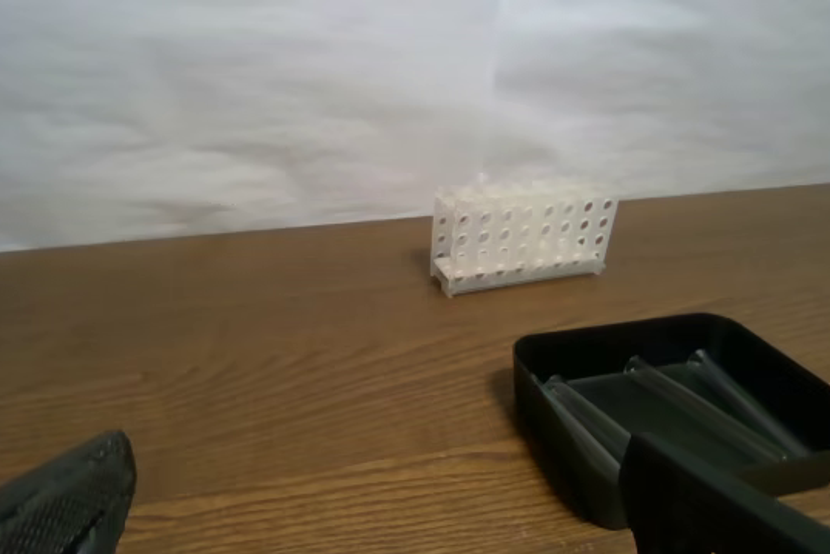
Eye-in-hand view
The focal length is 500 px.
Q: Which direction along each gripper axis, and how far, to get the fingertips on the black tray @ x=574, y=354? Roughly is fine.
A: Right by 133 mm; down by 139 mm; forward by 242 mm
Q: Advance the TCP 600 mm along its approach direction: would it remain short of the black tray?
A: Nope
